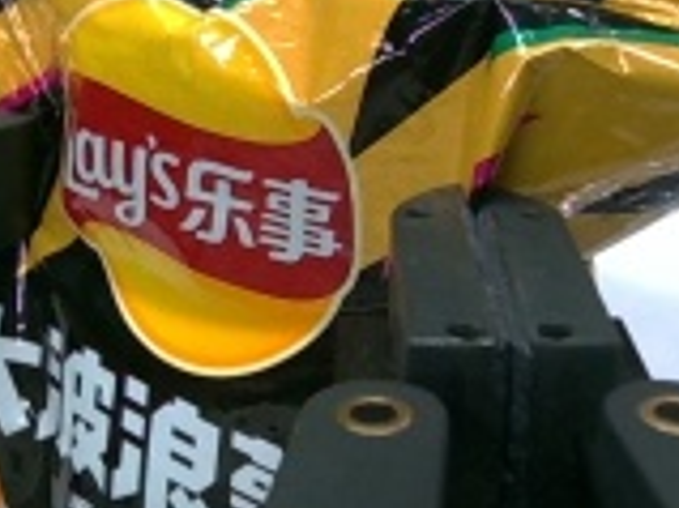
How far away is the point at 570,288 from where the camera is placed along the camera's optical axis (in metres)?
0.08

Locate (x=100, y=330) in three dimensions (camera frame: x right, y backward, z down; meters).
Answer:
(-0.040, -0.158, 0.013)

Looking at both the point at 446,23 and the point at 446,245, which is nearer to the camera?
the point at 446,245

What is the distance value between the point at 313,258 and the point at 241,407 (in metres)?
0.03

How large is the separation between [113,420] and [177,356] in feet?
0.06

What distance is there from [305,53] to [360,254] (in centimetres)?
2.8

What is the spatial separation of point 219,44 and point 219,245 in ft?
0.10

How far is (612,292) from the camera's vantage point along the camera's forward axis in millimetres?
369

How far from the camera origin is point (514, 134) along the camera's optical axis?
118 mm

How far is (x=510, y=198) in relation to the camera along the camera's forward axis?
11.0 centimetres

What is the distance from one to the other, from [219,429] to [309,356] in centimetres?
2.7

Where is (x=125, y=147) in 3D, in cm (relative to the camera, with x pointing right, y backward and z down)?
(-3.4, -14.9, -1.7)

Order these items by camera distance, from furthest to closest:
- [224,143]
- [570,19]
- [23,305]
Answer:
[23,305], [224,143], [570,19]

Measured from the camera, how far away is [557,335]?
0.256 ft

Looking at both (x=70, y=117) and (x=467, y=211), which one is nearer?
(x=467, y=211)

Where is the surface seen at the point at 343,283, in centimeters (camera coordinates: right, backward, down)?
(0.1, -12.8, 0.4)

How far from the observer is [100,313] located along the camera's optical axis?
158mm

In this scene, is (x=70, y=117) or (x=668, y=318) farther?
(x=668, y=318)

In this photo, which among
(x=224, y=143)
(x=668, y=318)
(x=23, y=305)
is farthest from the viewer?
(x=668, y=318)

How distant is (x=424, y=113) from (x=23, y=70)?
0.07m

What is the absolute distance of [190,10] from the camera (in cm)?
14.2

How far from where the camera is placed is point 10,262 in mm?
165

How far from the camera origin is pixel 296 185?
0.13 metres
